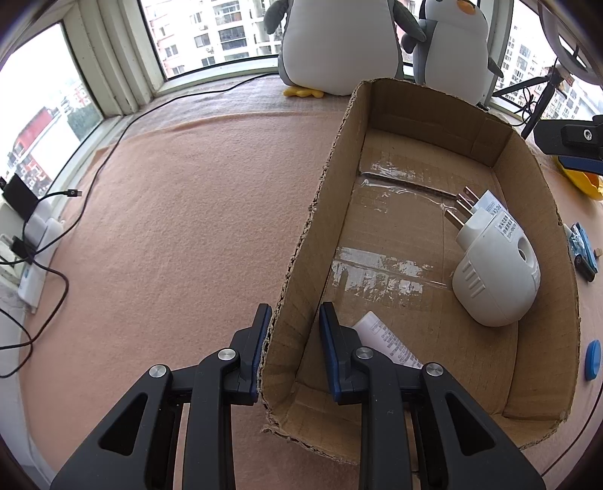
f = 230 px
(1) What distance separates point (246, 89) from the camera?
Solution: 306 millimeters
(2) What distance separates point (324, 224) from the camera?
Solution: 112 millimeters
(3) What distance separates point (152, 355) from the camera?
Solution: 126 millimeters
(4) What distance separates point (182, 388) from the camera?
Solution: 63 millimeters
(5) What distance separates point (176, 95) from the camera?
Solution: 341 millimeters
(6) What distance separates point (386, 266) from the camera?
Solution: 142 millimeters
